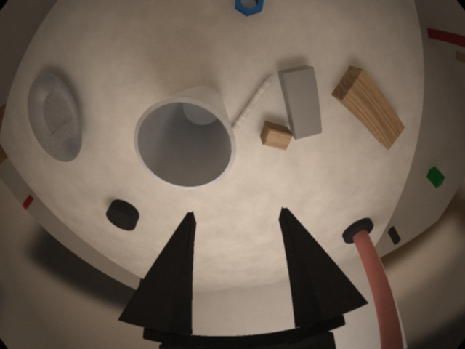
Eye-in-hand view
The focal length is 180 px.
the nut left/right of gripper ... right
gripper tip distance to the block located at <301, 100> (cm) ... 13.3
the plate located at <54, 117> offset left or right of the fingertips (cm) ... left: 27.9
